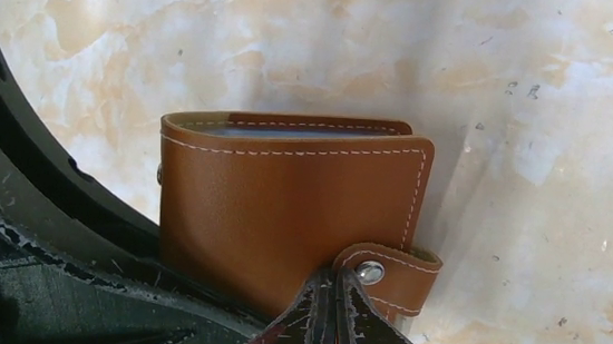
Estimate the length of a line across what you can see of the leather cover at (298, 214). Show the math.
Real size ≈ 7.3 cm
Edges: (160, 211), (417, 218)
Size in pixels = √((417 - 160)² + (218 - 211)²) = 257 px
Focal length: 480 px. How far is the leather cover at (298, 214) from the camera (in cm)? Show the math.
Distance from the camera = focal length · real size / size in pixels = 480 · 7.3 / 257 = 13.6 cm
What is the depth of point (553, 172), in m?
0.148
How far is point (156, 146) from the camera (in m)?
0.217
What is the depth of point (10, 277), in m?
0.104
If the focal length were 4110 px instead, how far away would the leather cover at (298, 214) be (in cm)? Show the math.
Distance from the camera = focal length · real size / size in pixels = 4110 · 7.3 / 257 = 116.7 cm
